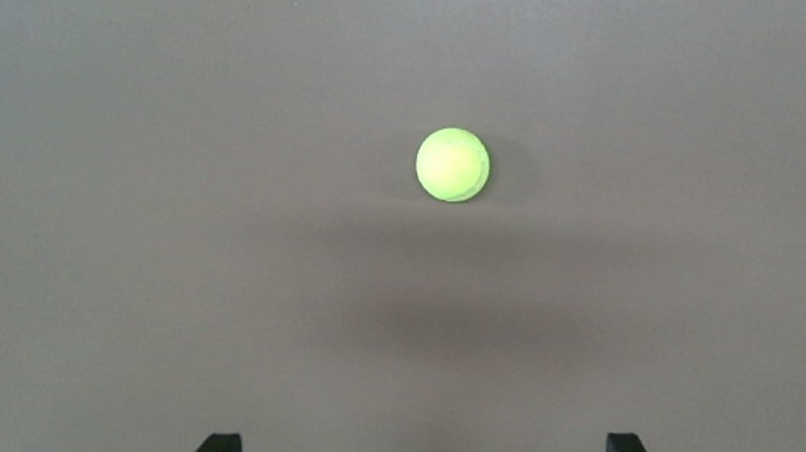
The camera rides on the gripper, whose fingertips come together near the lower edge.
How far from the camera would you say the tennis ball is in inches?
20.9
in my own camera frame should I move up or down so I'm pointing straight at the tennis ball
up
